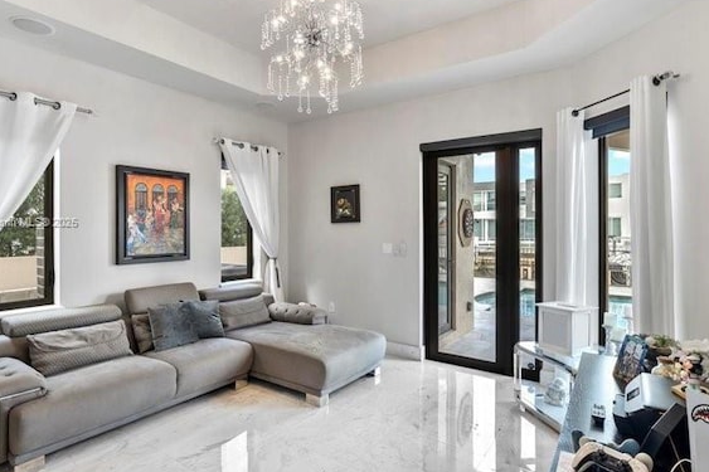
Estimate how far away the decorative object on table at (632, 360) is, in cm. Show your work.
Endpoints: (635, 334), (621, 388)
Real size ≈ 26.6 cm
Size in pixels = sqrt((635 - 621)^2 + (388 - 334)^2) = 56 px
Focal length ≈ 430 px
Distance = focal length * real size / size in pixels = 430 * 26.6 / 56 = 204.2 cm
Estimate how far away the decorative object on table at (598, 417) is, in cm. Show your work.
Endpoints: (600, 404), (596, 428)
Real size ≈ 9.2 cm
Size in pixels = sqrt((600 - 596)^2 + (428 - 404)^2) = 24 px
Distance = focal length * real size / size in pixels = 430 * 9.2 / 24 = 164.8 cm
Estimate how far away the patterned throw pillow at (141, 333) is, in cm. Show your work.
Endpoints: (138, 313), (144, 353)
Real size ≈ 34.2 cm
Size in pixels = sqrt((144 - 138)^2 + (353 - 313)^2) = 40 px
Distance = focal length * real size / size in pixels = 430 * 34.2 / 40 = 367.7 cm
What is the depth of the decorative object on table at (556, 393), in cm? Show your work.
Endpoints: (556, 377), (556, 406)
Real size ≈ 22.7 cm
Size in pixels = 406 - 377 = 29 px
Distance = focal length * real size / size in pixels = 430 * 22.7 / 29 = 336.6 cm
